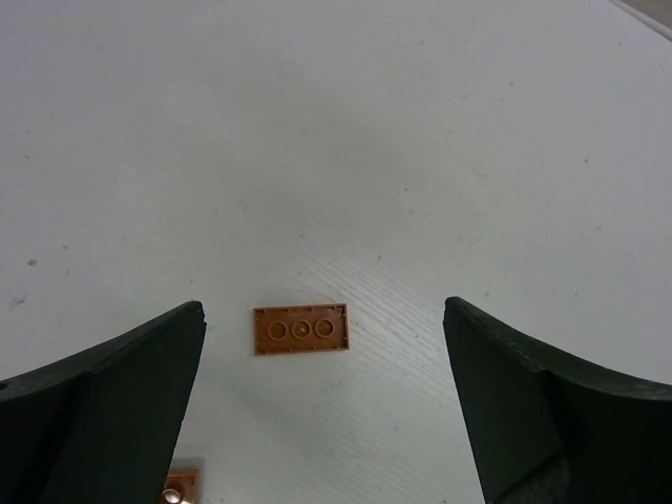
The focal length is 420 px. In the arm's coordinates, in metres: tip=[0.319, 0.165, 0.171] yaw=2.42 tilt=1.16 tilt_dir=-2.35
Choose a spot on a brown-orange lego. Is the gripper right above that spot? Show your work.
Brown-orange lego: pixel (288, 330)
Where the gripper would land: (306, 340)
Offset right in the image ~ -0.012 m
Offset up in the image ~ 0.006 m
Image right, in the arm's axes = (cos(yaw), sin(yaw)) = (cos(2.42), sin(2.42)) = (-0.751, 0.661)
Image up, in the arm's axes = (-sin(yaw), cos(yaw)) = (-0.661, -0.751)
Move = offset right * image right + offset up * image up = -0.012 * (-0.751, 0.661) + 0.006 * (-0.661, -0.751) = (0.005, -0.012) m
New position = tip + move = (0.319, 0.165) + (0.005, -0.012) = (0.324, 0.153) m
Length of the move = sqrt(0.005**2 + (-0.012)**2) = 0.013 m
Lined up (within 0.02 m)? 0.013 < 0.02, so yes
